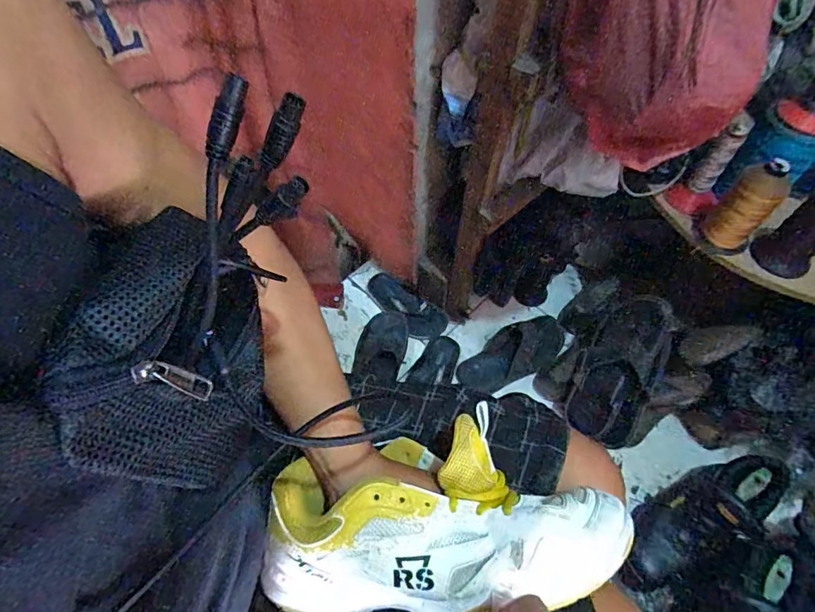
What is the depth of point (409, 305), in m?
0.993
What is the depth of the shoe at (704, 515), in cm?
75.4
